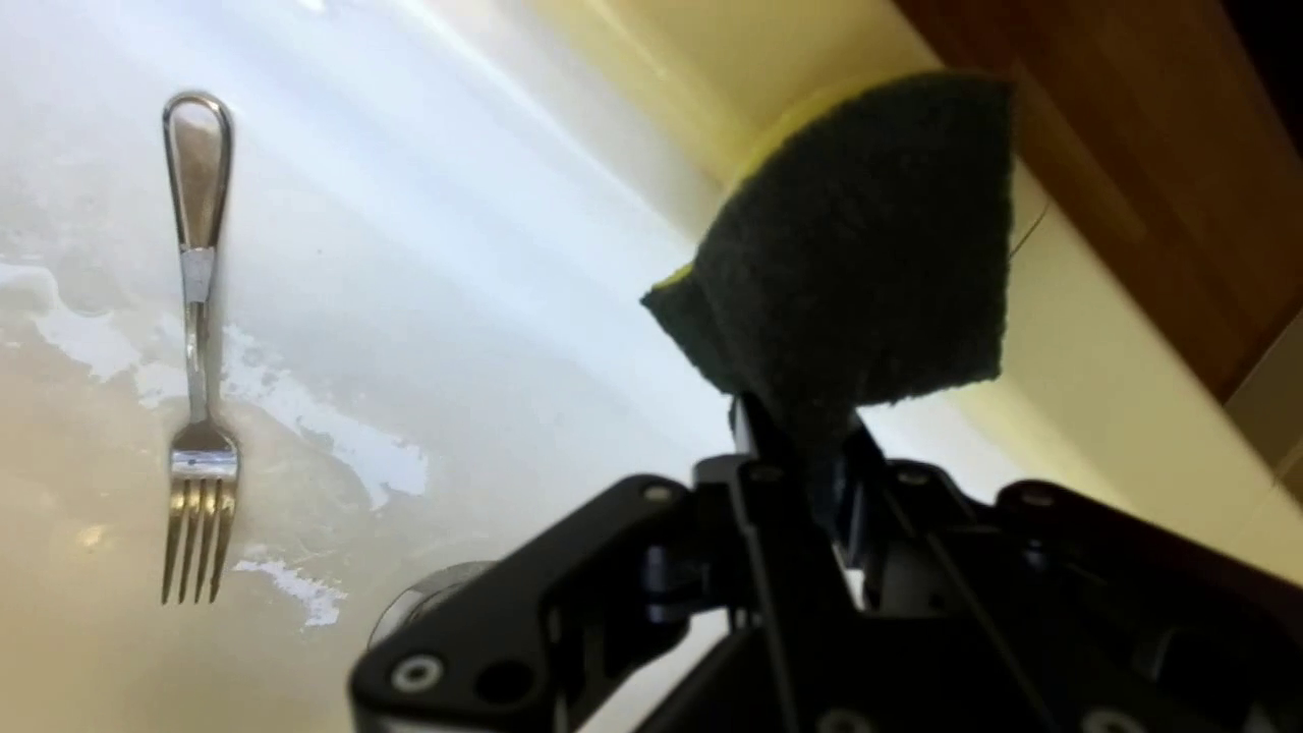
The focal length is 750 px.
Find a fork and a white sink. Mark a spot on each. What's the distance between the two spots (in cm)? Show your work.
Fork: pixel (194, 355), depth ≈ 32.0 cm
White sink: pixel (459, 306), depth ≈ 34.7 cm
Offset across the image ≈ 10.9 cm
Depth offset = 34.7 − 32.0 = 2.7 cm
Total distance = √(offset across the image² + depth offset²) = √(10.9² + 2.7²) = 11.2 cm
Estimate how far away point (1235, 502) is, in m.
0.26
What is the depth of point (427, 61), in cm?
31.0
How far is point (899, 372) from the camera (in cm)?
14.0
